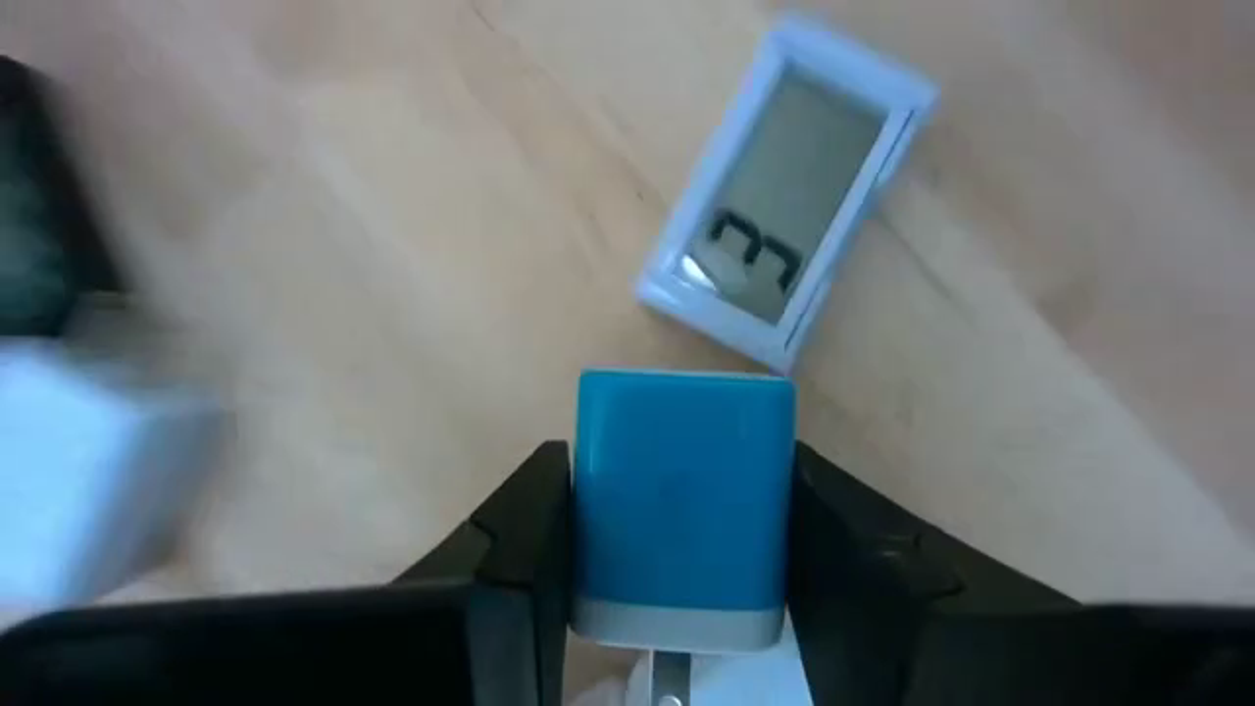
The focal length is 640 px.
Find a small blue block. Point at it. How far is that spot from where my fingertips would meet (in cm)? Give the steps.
Where the fingertips would meet: pixel (692, 470), depth: about 11.0 cm
Small blue block: pixel (681, 489), depth: about 8.0 cm
Ahead = object depth - fingertip depth = 8.0 - 11.0 = -3.0 cm
Right of the fingertips: about -0.4 cm
Down from the fingertips: about -0.3 cm
Total distance = sqrt(ahead^2 + right^2 + down^2) = sqrt((-3.0)^2 + (-0.4)^2 + (-0.3)^2) = 3.0 cm
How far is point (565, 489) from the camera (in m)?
0.087
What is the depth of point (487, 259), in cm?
13.7
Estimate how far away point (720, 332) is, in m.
0.119
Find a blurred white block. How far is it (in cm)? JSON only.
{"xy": [81, 481], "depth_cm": 11.9}
